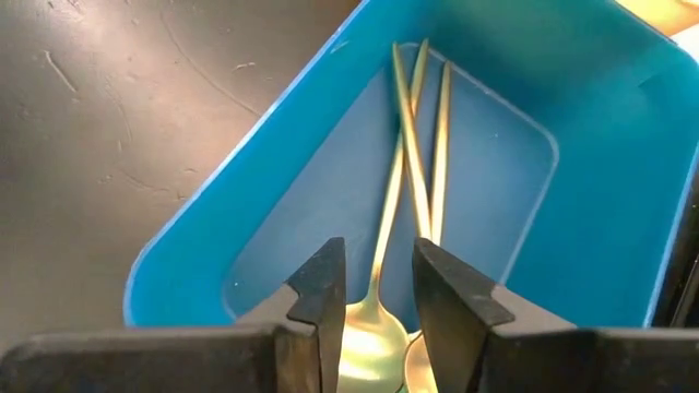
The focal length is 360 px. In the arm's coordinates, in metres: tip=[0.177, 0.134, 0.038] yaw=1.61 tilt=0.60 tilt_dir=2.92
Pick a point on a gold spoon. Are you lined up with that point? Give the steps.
Gold spoon: at (375, 334)
Going straight down, the gripper lands at: (350, 263)
Error right in the image ≈ 0.006 m
Error up in the image ≈ -0.027 m
Image right, in the arm's axes = (cos(yaw), sin(yaw)) = (cos(1.61), sin(1.61)) = (-0.039, 0.999)
Image up, in the arm's axes = (-sin(yaw), cos(yaw)) = (-0.999, -0.039)
Move = error right × image right + error up × image up = 0.006 × (-0.039, 0.999) + (-0.027) × (-0.999, -0.039) = (0.027, 0.007) m
New position = tip + move = (0.177, 0.134) + (0.027, 0.007) = (0.204, 0.141) m
Length of the move = √(0.027² + 0.007²) = 0.028 m
Lined up (within 0.02 m)? 0.028 ≥ 0.02, so no
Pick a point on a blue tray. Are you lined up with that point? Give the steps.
Blue tray: at (571, 170)
Going straight down, the gripper lands at: (350, 263)
Error right in the image ≈ 0.116 m
Error up in the image ≈ 0.047 m
Image right, in the arm's axes = (cos(yaw), sin(yaw)) = (cos(1.61), sin(1.61)) = (-0.039, 0.999)
Image up, in the arm's axes = (-sin(yaw), cos(yaw)) = (-0.999, -0.039)
Move = error right × image right + error up × image up = 0.116 × (-0.039, 0.999) + 0.047 × (-0.999, -0.039) = (-0.051, 0.114) m
New position = tip + move = (0.177, 0.134) + (-0.051, 0.114) = (0.126, 0.248) m
Length of the move = √((-0.051)² + 0.114²) = 0.125 m
Lined up (within 0.02 m)? 0.125 ≥ 0.02, so no
